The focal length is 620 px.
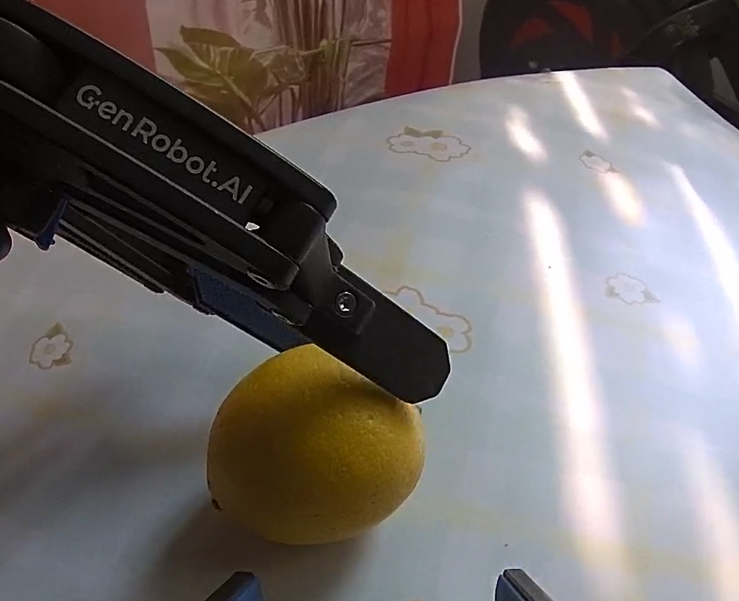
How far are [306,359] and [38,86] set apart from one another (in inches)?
3.46

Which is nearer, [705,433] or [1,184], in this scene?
[1,184]

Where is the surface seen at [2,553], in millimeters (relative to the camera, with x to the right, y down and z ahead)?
(-130, 81, 180)

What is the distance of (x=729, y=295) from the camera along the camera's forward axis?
0.920 feet

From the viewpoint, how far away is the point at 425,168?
0.346m

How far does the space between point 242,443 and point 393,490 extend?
36 mm

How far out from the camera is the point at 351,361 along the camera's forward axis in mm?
141

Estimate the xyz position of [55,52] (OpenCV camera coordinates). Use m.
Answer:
(-0.044, -0.038, 0.078)

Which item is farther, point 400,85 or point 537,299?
point 400,85

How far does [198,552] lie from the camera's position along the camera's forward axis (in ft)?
0.603

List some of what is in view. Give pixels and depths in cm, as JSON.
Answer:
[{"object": "large yellow citrus fruit", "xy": [315, 448], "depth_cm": 13.1}]

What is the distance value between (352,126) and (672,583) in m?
0.308

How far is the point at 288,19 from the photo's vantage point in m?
0.665

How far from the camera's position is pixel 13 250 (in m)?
0.303

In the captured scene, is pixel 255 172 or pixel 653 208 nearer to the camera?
pixel 255 172

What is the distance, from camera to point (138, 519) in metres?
0.192

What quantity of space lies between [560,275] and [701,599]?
0.157m

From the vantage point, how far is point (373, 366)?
144 mm
